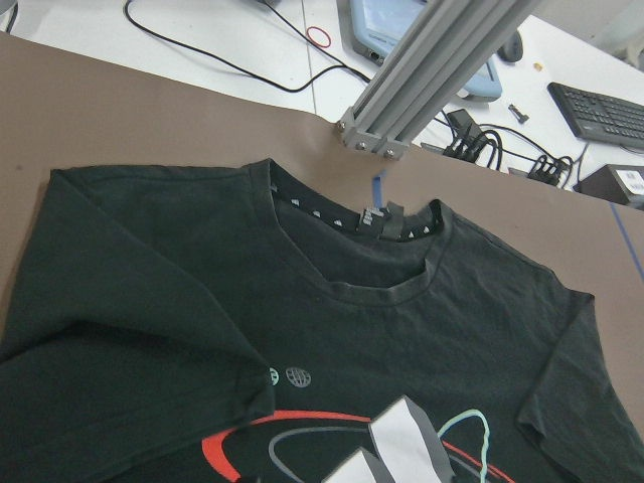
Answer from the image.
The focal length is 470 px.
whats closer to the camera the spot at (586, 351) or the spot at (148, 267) spot at (148, 267)
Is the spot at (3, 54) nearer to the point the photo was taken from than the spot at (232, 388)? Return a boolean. false
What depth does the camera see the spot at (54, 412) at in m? 0.230
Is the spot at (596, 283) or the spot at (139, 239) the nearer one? spot at (139, 239)
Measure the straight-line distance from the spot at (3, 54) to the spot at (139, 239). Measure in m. 0.181
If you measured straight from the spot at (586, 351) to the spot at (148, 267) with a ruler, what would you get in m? 0.409
